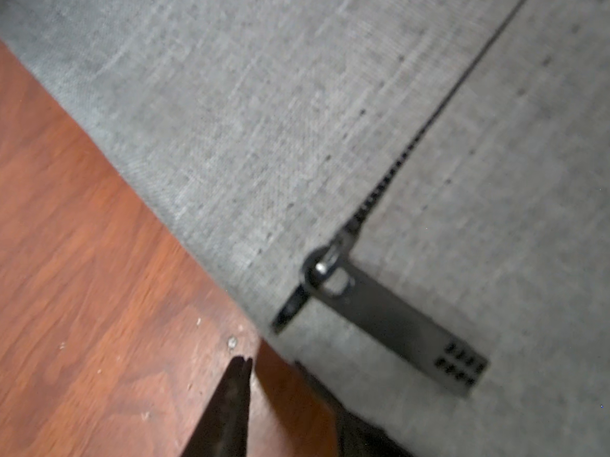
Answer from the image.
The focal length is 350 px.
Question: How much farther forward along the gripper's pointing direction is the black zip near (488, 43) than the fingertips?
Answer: 14 millimetres

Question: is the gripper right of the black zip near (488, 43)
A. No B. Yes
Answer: A

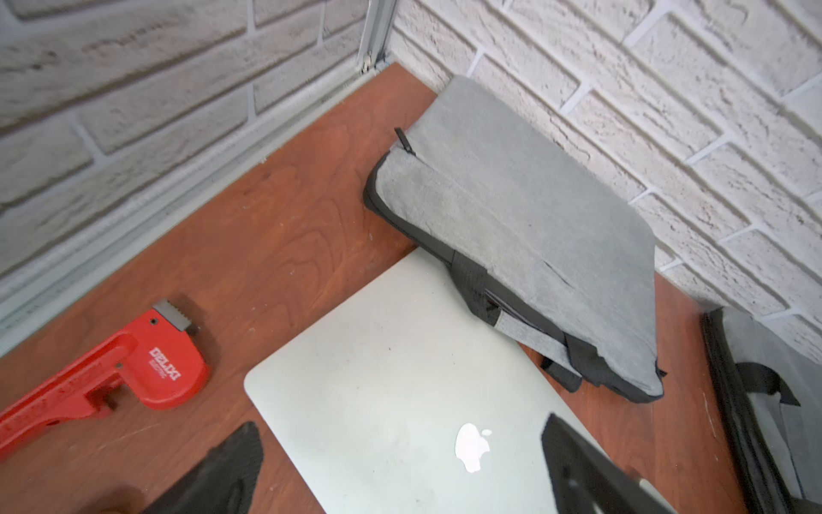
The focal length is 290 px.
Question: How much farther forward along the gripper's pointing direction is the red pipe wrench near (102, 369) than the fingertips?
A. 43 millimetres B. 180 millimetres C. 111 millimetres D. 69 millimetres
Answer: D

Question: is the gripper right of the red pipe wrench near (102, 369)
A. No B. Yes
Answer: B

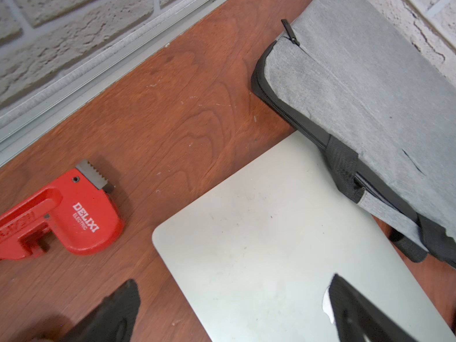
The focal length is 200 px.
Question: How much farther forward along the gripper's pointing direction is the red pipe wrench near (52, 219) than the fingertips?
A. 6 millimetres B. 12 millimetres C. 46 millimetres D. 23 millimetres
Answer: C

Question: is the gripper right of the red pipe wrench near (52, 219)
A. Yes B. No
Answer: A

